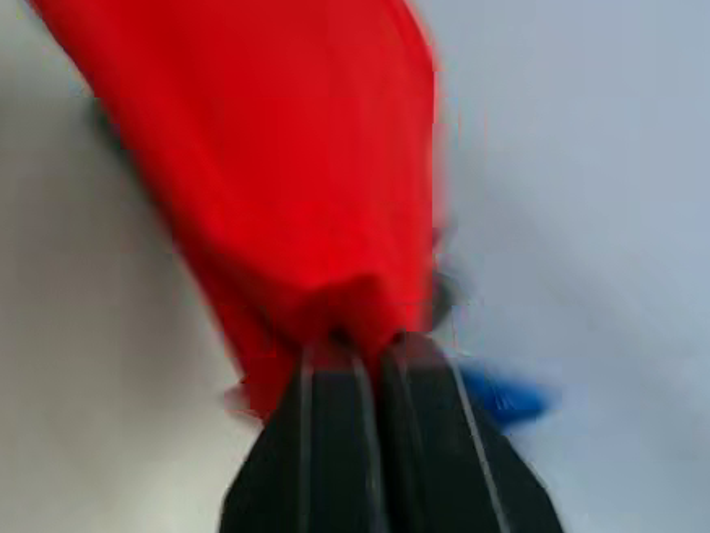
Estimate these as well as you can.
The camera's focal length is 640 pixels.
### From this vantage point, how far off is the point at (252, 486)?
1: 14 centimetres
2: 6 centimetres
2

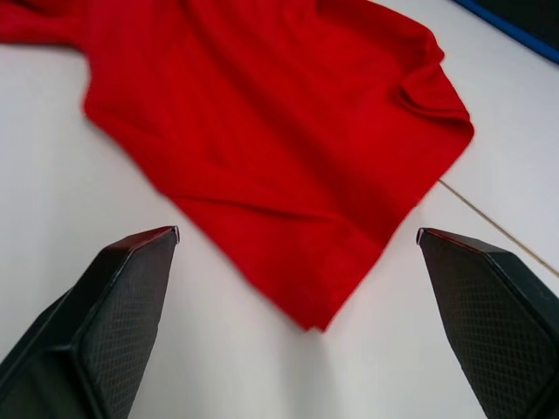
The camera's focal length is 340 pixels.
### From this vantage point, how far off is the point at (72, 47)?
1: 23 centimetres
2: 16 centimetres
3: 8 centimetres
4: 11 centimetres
1

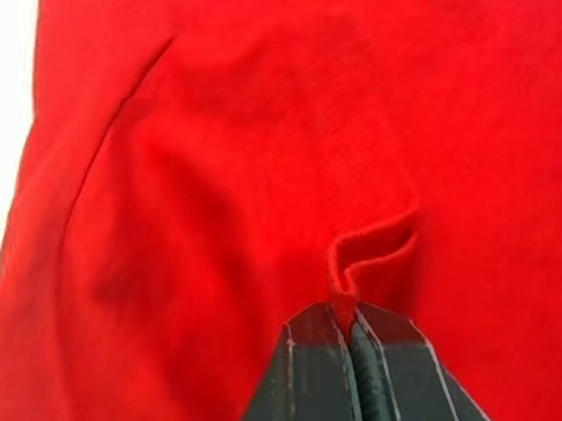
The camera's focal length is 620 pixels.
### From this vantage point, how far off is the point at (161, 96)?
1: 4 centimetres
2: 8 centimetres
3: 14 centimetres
3

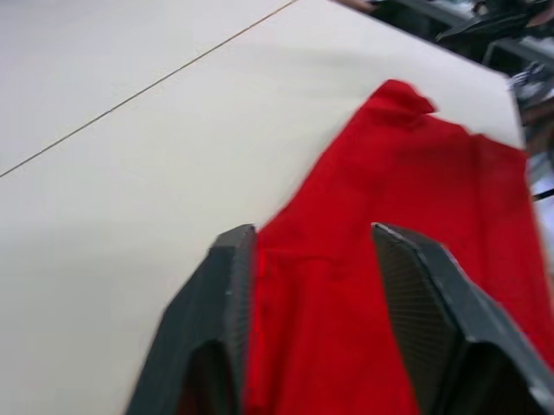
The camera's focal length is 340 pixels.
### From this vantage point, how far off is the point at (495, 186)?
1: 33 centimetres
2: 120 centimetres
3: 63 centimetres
1

